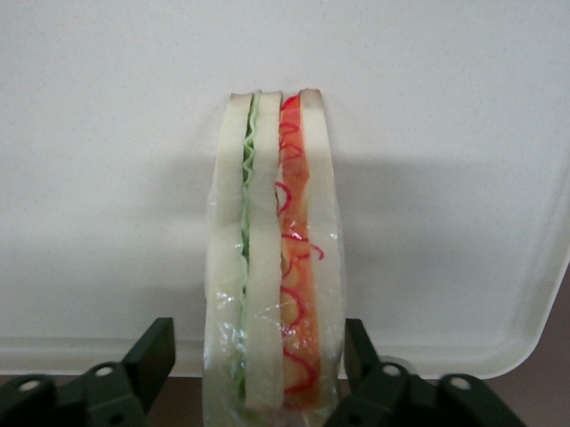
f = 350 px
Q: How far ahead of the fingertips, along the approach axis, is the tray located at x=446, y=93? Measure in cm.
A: 3.6
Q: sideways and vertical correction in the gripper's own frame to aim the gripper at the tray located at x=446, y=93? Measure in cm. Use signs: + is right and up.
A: 9.6, 11.3
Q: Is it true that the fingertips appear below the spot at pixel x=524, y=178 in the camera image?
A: yes
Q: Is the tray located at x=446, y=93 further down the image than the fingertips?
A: no
